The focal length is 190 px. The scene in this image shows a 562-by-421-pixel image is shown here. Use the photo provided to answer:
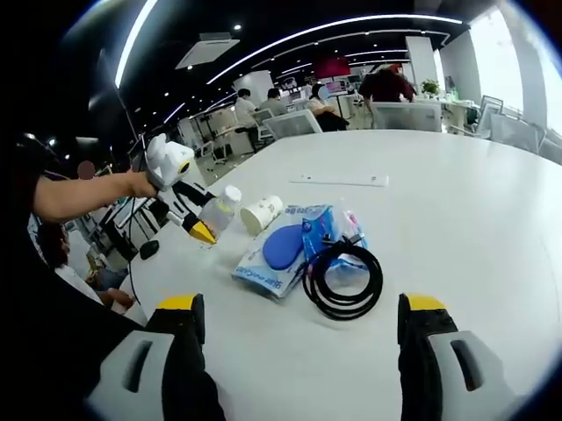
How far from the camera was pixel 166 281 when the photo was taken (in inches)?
14.61

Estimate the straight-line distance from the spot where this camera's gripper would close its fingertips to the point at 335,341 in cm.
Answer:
14.0

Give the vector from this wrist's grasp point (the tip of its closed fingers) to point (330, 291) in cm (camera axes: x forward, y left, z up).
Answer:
(11.2, -3.5, -5.1)

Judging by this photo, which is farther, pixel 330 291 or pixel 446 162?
pixel 446 162

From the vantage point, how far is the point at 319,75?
2.635 meters

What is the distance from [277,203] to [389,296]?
316mm

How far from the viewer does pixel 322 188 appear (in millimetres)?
519

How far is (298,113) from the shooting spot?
1.008 m

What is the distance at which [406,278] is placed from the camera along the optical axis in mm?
240

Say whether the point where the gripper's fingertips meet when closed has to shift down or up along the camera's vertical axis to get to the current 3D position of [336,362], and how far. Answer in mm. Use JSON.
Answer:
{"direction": "down", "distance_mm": 132}

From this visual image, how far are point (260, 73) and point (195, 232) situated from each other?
601.3 cm

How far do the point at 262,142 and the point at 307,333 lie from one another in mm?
3543

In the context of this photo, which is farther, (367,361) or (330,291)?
(330,291)

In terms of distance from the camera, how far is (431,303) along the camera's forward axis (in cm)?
7.1

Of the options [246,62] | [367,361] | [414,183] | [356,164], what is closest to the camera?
[367,361]

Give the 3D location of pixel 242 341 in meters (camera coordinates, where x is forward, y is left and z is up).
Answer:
(0.226, 0.082, -0.194)

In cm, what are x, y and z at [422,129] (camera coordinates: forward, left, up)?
(82.4, -73.7, 50.0)

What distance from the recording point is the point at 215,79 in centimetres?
407.4

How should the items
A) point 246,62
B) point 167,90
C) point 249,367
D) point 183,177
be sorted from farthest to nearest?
point 246,62, point 167,90, point 183,177, point 249,367

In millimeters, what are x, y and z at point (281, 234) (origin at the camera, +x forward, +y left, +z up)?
(379, 32, -41)

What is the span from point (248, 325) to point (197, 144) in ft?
19.291

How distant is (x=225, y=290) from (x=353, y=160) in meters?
0.570

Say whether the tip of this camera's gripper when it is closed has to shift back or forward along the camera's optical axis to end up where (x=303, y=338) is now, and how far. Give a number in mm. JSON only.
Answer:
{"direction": "forward", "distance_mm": 89}

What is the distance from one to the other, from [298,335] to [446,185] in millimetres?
489

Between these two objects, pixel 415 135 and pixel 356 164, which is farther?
pixel 415 135

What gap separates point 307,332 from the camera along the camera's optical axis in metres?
0.221

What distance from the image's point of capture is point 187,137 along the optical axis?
4622mm
